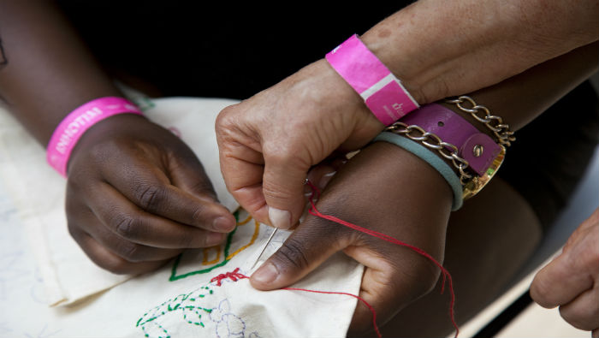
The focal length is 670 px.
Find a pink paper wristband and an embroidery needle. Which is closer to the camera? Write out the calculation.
Pink paper wristband: pixel (81, 126), depth ≈ 48.6 cm
Embroidery needle: pixel (264, 248), depth ≈ 41.0 cm
Compare the depths: 41.0 < 48.6
Closer to the camera: embroidery needle
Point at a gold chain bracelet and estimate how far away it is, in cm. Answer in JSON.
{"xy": [434, 145], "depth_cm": 40.1}
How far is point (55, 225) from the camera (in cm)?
49.7
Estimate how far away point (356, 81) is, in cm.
39.2
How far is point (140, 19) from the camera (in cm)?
55.6
